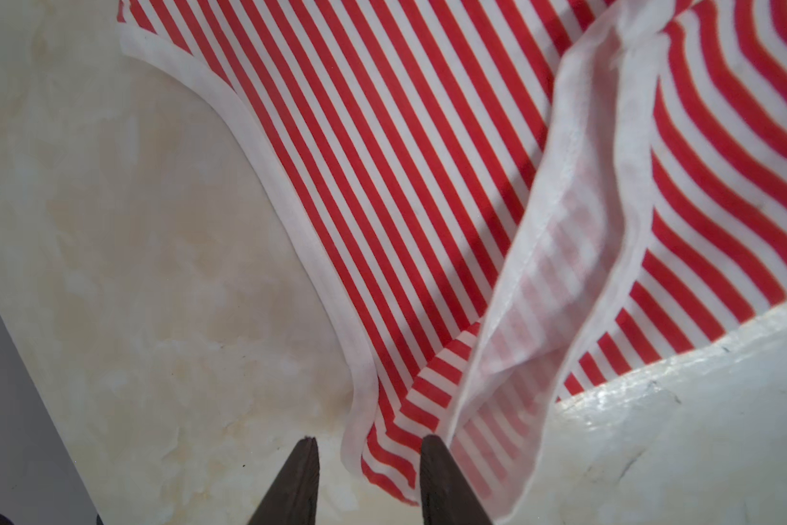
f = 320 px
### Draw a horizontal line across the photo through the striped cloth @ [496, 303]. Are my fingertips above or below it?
Below

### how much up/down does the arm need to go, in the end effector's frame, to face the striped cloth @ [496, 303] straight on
0.9 inches up

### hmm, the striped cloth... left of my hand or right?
Right

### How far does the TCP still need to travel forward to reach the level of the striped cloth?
1.8 inches

